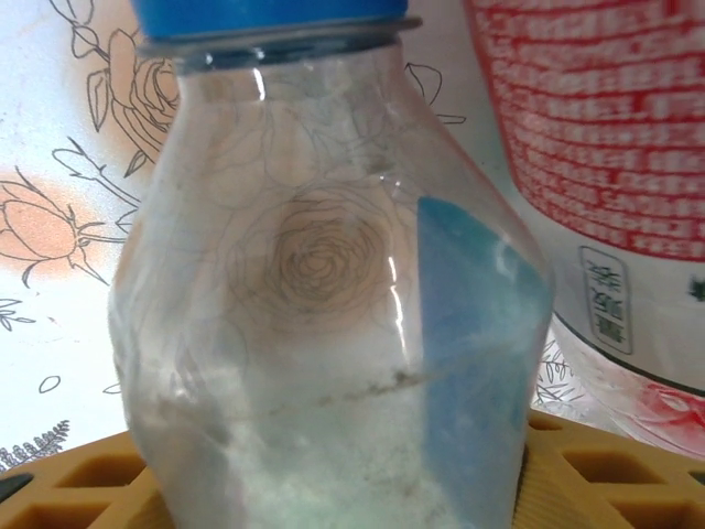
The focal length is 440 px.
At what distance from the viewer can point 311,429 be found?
0.056m

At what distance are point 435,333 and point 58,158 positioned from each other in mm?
71

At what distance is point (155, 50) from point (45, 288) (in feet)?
0.173

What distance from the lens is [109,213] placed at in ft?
0.271

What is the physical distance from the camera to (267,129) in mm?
74

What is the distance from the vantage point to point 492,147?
3.56 inches

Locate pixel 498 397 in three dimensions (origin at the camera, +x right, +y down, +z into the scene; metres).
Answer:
(0.022, 0.019, 0.062)

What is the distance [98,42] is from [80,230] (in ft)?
0.113

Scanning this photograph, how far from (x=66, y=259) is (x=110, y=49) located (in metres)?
0.041

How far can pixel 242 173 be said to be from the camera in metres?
0.074

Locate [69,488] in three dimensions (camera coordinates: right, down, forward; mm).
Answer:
(-39, 32, 61)

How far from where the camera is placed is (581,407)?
13.9 centimetres

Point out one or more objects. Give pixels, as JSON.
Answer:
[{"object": "red-labelled bottle", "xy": [606, 121]}, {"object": "clear blue-capped bottle", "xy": [320, 298]}]

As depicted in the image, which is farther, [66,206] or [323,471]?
[66,206]

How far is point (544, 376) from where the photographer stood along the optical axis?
0.128m

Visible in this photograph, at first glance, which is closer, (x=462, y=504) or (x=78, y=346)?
(x=462, y=504)

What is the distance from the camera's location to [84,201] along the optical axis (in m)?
0.081
